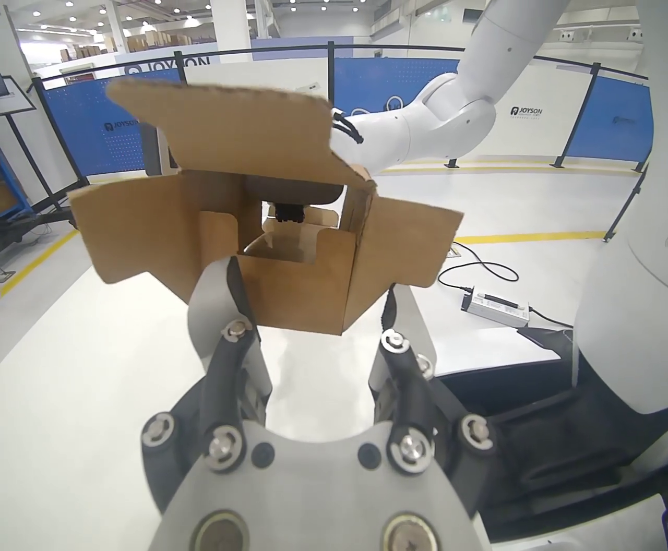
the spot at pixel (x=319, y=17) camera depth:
483 cm
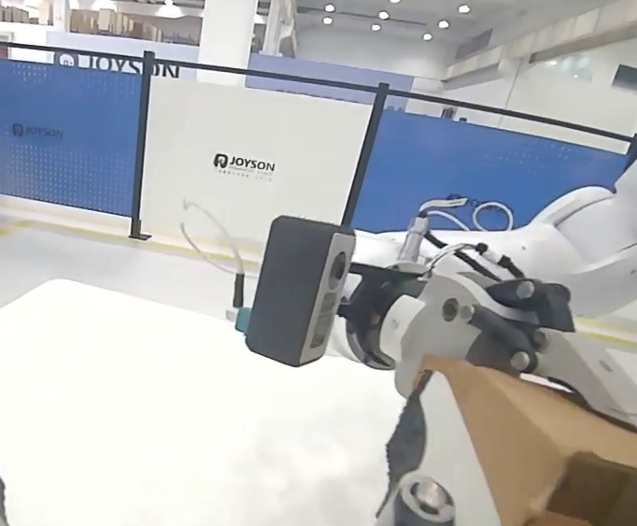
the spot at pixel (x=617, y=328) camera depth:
357 cm
